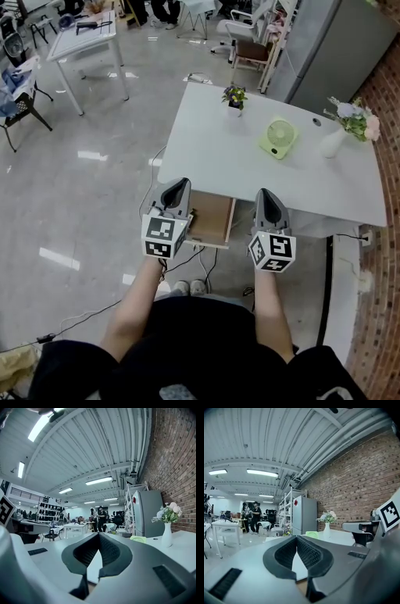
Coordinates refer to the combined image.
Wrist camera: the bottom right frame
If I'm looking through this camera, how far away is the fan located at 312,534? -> Somewhere near 0.58 metres.
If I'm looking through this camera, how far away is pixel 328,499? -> Somewhere near 1.39 metres.
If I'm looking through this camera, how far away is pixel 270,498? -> Somewhere near 3.86 metres.
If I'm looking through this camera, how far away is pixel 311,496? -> Somewhere near 1.99 metres.
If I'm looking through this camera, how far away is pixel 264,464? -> Somewhere near 1.47 metres.
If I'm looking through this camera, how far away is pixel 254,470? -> Somewhere near 1.41 metres.
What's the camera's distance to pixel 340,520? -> Depth: 1.10 metres.
